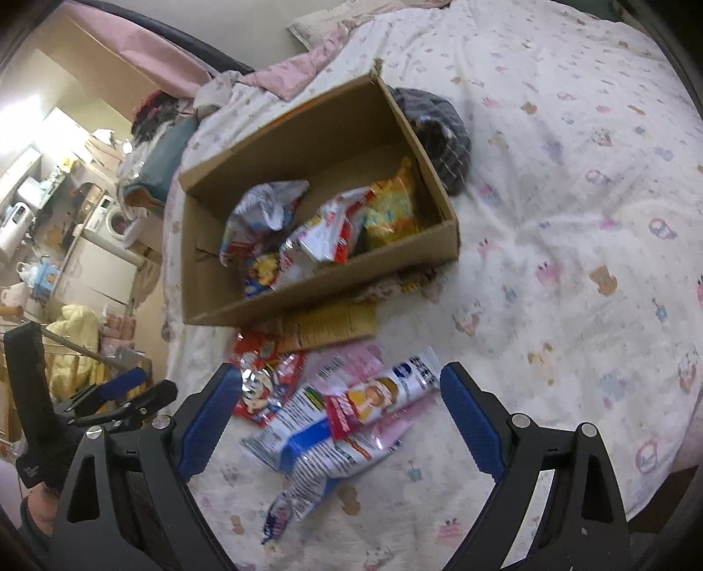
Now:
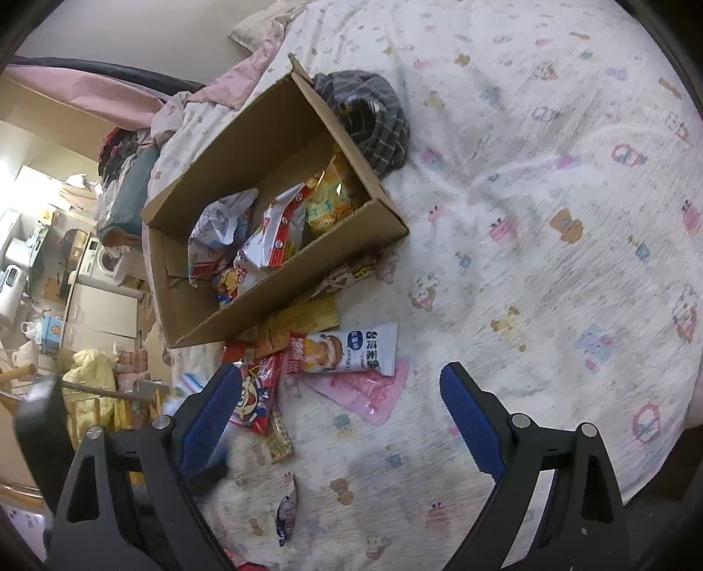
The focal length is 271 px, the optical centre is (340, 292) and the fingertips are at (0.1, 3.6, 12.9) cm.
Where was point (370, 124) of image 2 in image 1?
[435, 147]
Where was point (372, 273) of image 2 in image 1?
[419, 290]
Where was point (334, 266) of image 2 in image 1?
[383, 275]
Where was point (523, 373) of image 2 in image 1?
[549, 404]
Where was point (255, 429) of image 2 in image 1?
[262, 425]
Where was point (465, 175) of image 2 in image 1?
[517, 216]
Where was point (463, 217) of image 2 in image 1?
[512, 255]
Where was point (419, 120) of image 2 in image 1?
[481, 155]
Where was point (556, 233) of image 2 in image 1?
[594, 284]
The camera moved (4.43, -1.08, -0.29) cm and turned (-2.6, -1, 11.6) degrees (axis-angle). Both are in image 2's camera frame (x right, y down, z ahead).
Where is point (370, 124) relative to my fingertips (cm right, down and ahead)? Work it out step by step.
In image 1: (435, 147)
Lens distortion: too large to triangulate
Estimated depth: about 24.5 cm
Right of the camera: about 3.2 cm
Down from the camera: about -17.7 cm
From the fingertips = (right, down, depth) - fingertips = (3.2, -17.7, 24.5) - (0.1, 3.6, 12.9) = (3.1, -21.3, 11.6) cm
Between the fingers? no
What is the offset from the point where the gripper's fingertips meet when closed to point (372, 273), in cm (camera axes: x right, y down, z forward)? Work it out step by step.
In image 1: (419, 290)
Lens distortion: small
Without the rotation = (419, 290) rotated by (2.6, 1, -11.6) degrees = (421, 261)
Disparity in x = 421 - 372 = 49 px
Pixels from centre = 421 - 340 = 81 px
Depth = (focal length * move right - pixels from centre * move ahead) / disparity = (271 * 4.43 - 81 * (-0.29)) / 49 = (1200.53 - (-23.49)) / 49 = 1224.02 / 49 = 25.0 cm
Right of the camera = (x - centre x) * depth / focal length = (372 - 340) * 25.0 / 271 = 3.0 cm
Down from the camera = (y - centre y) * depth / focal length = (273 - 292) * 25.0 / 271 = -1.8 cm
From the fingertips = (right, down, depth) - fingertips = (3.0, -1.8, 25.0) - (0.1, 3.6, 12.9) = (2.9, -5.4, 12.1) cm
Between the fingers? no
